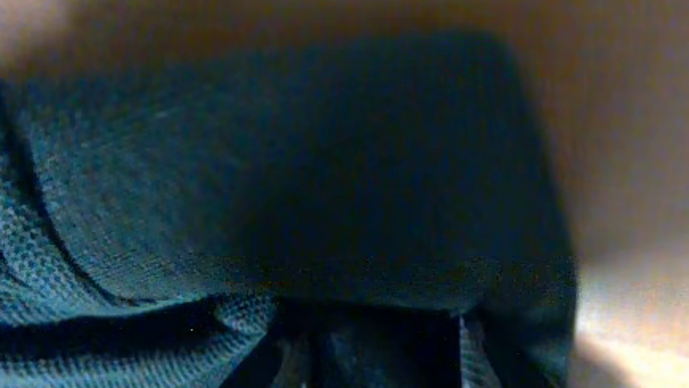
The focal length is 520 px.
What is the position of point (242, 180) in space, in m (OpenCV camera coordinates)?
(-0.017, -0.002, 0.088)

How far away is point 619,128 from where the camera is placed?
75mm

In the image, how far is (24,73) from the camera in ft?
0.323

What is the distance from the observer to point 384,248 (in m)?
0.088

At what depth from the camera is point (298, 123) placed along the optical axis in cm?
8.3

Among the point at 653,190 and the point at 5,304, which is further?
the point at 5,304

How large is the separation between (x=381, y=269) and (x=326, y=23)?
0.136 ft

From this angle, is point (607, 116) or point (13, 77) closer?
point (607, 116)

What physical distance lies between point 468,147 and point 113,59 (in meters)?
0.063

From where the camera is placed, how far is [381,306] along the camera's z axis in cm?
9.1

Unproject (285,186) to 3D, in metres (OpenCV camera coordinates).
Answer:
(-0.010, -0.001, 0.087)

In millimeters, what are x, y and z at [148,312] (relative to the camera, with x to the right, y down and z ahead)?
(-37, 22, 102)

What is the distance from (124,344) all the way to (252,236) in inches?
1.45

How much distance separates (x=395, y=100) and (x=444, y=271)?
0.099ft

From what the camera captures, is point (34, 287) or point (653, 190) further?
point (34, 287)

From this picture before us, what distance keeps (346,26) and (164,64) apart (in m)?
0.031

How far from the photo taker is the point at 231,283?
0.307 feet

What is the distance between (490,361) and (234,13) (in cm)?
6.6

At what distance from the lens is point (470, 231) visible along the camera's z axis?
86 millimetres

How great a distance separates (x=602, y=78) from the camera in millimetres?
73

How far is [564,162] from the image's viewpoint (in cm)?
8.0
